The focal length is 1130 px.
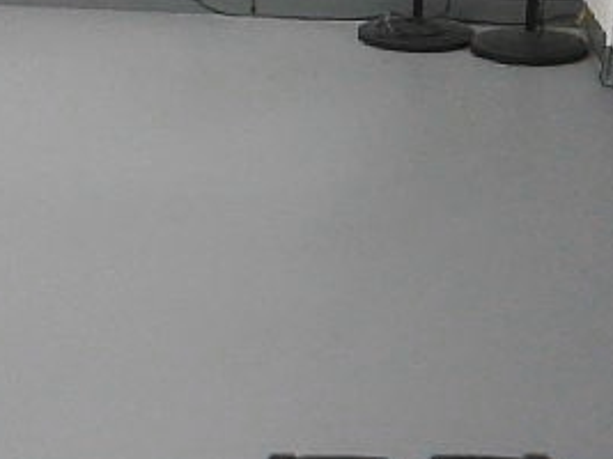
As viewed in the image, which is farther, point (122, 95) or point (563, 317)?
point (122, 95)

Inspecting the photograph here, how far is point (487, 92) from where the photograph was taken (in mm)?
3342

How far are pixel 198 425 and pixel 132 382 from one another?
17.9 centimetres

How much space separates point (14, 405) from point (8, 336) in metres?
0.229

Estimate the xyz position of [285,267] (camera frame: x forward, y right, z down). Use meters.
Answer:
(2.283, -0.041, 0.076)

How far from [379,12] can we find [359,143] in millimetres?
1316

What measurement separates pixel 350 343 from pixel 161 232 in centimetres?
61.9

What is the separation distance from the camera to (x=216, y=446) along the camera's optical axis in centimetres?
172.7

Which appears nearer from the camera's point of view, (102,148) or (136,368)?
(136,368)

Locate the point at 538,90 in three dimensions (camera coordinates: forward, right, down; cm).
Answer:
(336.4, 68.8, -41.4)

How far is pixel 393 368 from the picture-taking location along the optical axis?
1.927 meters

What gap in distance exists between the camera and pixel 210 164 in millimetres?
2821

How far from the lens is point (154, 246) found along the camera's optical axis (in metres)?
2.380

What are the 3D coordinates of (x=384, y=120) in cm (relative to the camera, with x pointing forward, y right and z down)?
(312.7, 21.3, -29.9)

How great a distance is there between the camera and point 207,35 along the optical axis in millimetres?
3933

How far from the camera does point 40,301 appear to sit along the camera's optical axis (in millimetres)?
2164

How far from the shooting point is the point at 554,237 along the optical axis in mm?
2409

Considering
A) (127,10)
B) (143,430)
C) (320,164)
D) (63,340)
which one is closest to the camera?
(143,430)

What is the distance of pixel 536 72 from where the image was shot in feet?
11.608

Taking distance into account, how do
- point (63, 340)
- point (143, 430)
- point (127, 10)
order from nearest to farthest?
point (143, 430), point (63, 340), point (127, 10)

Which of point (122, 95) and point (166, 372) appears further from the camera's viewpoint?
point (122, 95)

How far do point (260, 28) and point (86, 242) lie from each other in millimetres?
1805

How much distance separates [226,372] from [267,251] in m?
0.486
